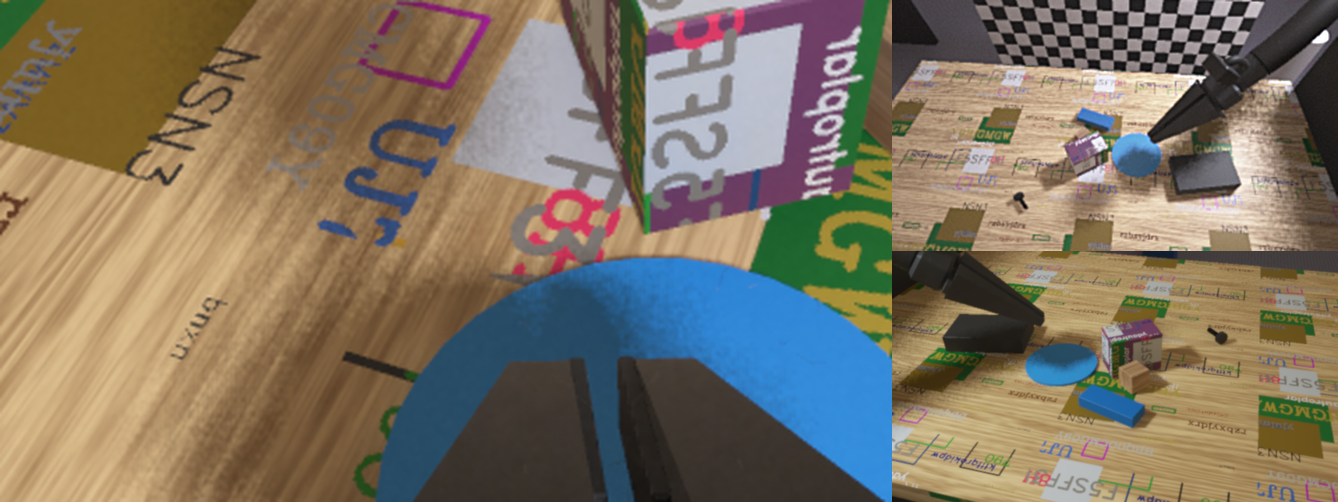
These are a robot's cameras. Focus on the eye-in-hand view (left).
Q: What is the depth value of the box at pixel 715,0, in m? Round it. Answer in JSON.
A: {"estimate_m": 0.22}
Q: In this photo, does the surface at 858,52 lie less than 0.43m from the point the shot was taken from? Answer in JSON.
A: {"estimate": true}
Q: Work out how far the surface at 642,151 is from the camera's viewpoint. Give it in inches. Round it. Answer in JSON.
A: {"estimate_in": 9}
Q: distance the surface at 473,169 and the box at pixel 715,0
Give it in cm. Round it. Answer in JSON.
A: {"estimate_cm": 8}
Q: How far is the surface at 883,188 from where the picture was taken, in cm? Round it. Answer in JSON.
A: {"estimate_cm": 26}
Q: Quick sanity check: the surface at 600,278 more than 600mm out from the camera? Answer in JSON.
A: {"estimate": false}
